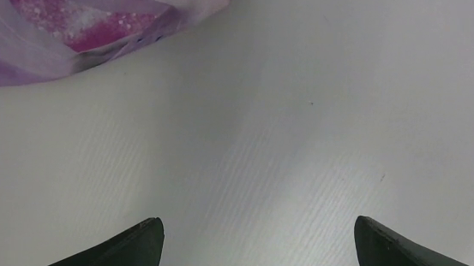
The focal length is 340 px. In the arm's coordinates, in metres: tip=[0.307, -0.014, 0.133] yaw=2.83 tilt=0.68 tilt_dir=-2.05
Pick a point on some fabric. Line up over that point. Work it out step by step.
Fabric: pixel (46, 28)
Going straight down, the gripper lands at: (239, 178)
Gap right in the picture ≈ -0.123 m
Gap up in the picture ≈ 0.104 m
Picture right, in the arm's axes = (cos(yaw), sin(yaw)) = (cos(2.83), sin(2.83)) = (-0.952, 0.307)
Picture up, in the arm's axes = (-sin(yaw), cos(yaw)) = (-0.307, -0.952)
Move = gap right × picture right + gap up × picture up = -0.123 × (-0.952, 0.307) + 0.104 × (-0.307, -0.952) = (0.085, -0.137) m
Target = tip + move = (0.307, -0.014) + (0.085, -0.137) = (0.392, -0.151) m
Distance to move = √(0.085² + (-0.137)²) = 0.161 m
Lined up to begin with (within 0.02 m)? 0.161 ≥ 0.02, so no
